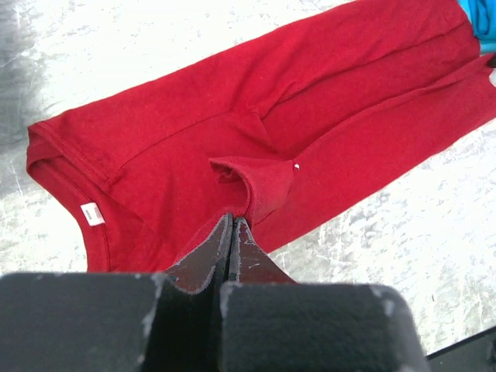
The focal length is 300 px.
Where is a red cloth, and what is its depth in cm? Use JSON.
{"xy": [281, 129], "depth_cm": 41.1}
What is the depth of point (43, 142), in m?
0.339
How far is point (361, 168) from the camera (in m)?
0.430
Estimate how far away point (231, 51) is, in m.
0.404
